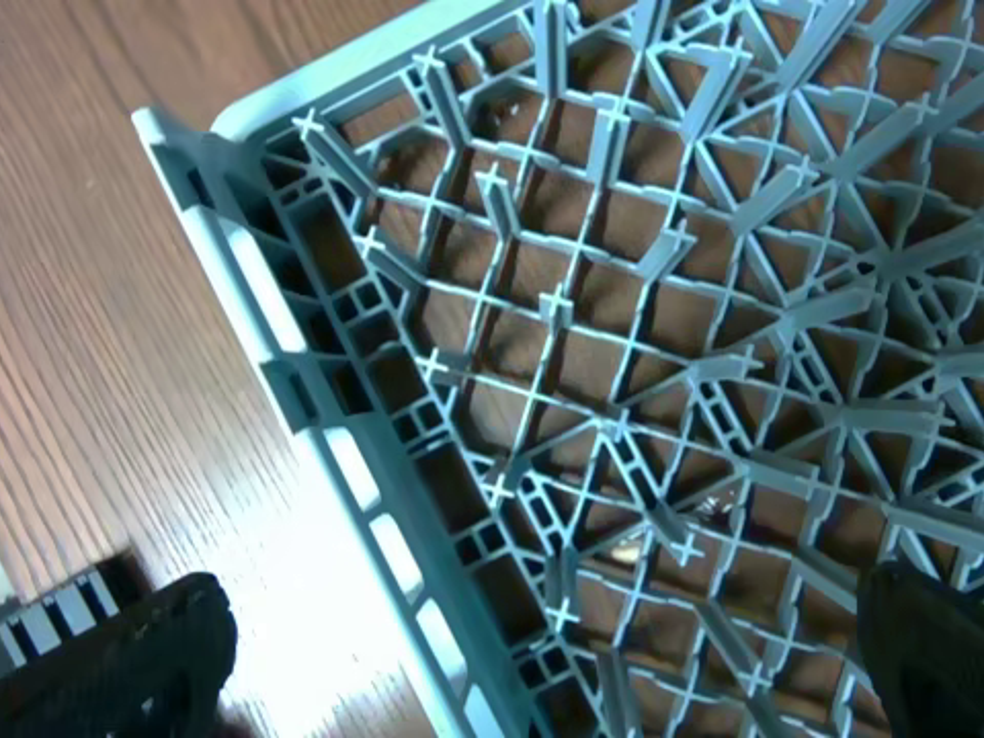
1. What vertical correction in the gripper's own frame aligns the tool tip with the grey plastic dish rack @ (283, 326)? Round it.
0.03 meters down.
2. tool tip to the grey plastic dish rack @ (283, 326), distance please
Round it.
0.20 meters.
